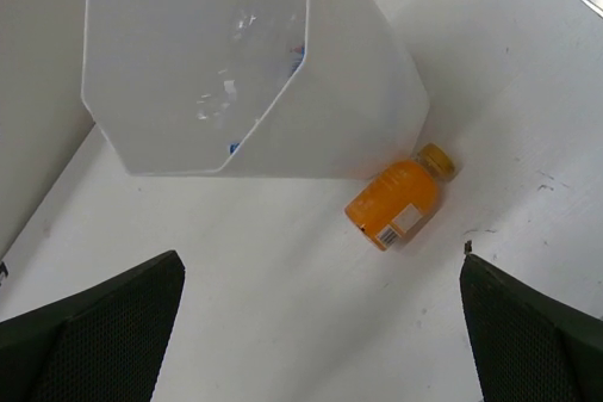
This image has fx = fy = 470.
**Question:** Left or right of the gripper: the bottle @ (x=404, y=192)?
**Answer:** right

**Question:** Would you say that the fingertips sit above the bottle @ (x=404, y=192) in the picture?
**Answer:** no

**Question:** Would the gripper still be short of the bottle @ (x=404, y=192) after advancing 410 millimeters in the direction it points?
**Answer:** no

